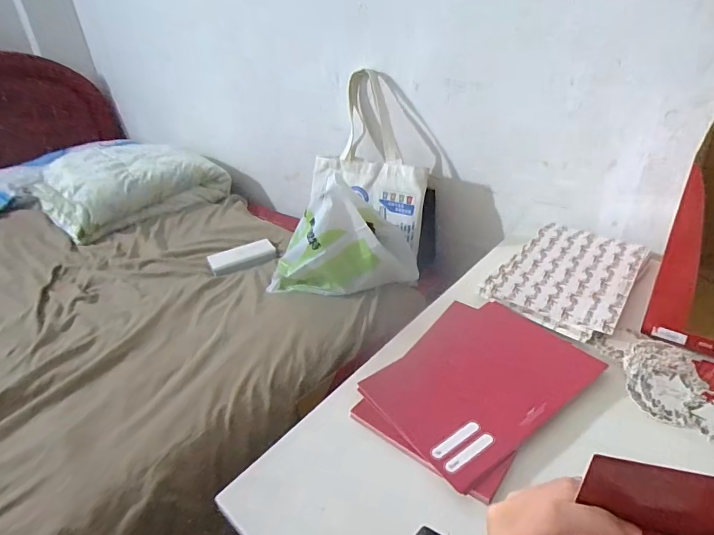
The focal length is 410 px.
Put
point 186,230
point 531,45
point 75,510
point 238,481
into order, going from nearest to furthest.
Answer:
point 238,481 → point 75,510 → point 531,45 → point 186,230

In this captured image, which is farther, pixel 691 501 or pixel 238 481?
pixel 238 481

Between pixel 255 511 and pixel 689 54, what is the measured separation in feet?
2.803

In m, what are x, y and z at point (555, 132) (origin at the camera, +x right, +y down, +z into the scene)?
(0.383, -0.260, 0.797)

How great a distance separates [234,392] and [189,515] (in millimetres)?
182

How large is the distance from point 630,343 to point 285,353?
54.6cm

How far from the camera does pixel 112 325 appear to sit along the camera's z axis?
0.880 metres

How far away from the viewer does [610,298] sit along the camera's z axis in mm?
613

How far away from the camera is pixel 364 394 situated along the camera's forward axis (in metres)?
0.514

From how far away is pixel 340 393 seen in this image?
0.522 metres

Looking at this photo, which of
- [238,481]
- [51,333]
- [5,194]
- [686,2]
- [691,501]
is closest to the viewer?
[691,501]

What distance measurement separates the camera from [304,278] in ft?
3.051

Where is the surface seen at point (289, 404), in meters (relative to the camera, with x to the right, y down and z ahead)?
(-0.116, 0.235, 0.709)

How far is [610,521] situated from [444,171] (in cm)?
85.7

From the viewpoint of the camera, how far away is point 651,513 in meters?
0.206

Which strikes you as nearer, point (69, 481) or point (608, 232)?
point (69, 481)

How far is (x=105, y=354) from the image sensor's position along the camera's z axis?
80.1 cm

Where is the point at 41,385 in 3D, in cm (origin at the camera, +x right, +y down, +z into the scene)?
(-57.8, 21.7, 75.7)

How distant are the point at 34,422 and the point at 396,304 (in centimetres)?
66.1

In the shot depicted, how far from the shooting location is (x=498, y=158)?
0.881m

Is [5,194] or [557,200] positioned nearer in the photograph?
[557,200]

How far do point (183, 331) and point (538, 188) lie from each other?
31.21 inches

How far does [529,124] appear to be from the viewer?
820 mm
